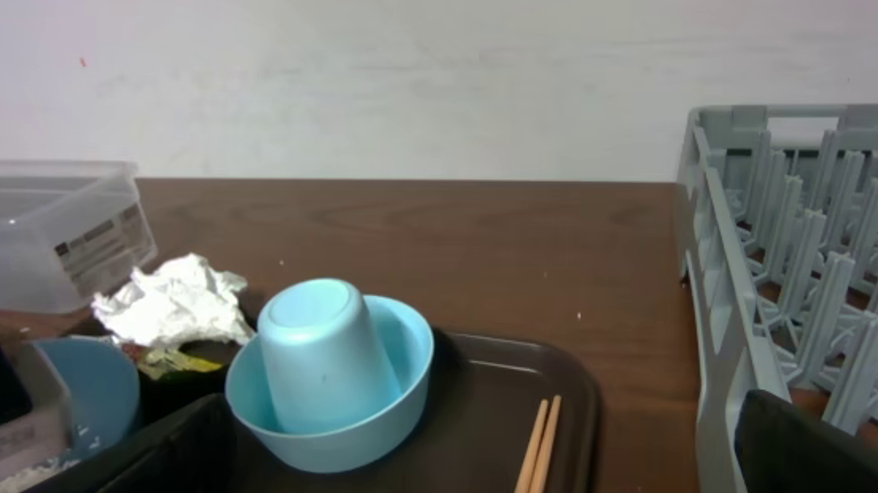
Input: Suppose the picture is spun 180°: on which side of the pale blue-white cup does the tissue land, right or left?
Output: right
Input: If the tissue and the pale blue-white cup swapped places, would the tissue end up closer to the camera than it is now?
Output: yes
Input: If a depth map placed the pale blue-white cup at the distance where the tissue really is, would the mapped distance for the pale blue-white cup be too low or too high?
Output: too high
Input: To make the tissue's bounding box enclose the pale blue-white cup as well, do you extend it on the left or right side?
Output: right
